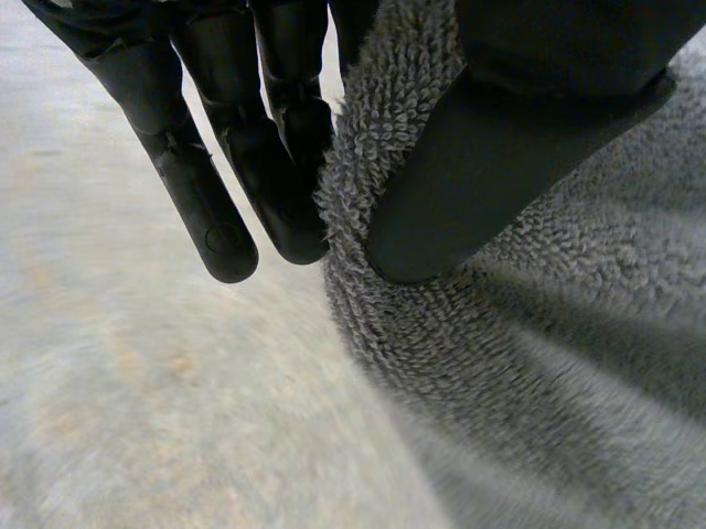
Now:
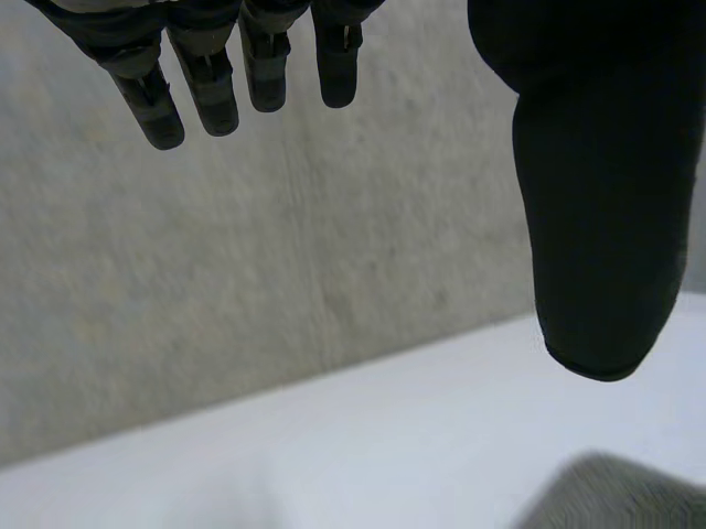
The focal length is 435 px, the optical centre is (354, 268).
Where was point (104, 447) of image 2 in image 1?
out of view
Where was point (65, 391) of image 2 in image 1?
out of view
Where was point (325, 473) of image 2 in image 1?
out of view
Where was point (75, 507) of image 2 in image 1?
out of view
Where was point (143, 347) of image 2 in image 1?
out of view
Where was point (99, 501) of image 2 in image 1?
out of view
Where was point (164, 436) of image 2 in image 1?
out of view
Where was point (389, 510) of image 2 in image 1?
out of view
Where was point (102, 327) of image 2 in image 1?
out of view
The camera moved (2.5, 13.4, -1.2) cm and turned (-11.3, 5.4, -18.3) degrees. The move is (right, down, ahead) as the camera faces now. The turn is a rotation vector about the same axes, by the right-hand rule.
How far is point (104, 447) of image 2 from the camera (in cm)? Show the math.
Same point in image 1: out of view, so can't triangulate
Estimated depth ≈ 53.8 cm
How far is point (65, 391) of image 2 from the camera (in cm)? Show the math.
Same point in image 1: out of view, so can't triangulate
Estimated depth ≈ 56.6 cm
